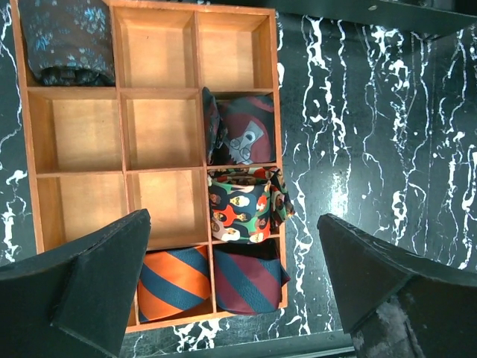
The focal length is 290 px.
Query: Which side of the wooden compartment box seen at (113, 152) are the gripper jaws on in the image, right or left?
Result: right
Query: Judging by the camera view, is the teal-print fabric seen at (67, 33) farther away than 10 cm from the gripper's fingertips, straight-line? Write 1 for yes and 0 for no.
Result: 1
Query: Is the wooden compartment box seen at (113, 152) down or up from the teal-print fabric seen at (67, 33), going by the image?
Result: down
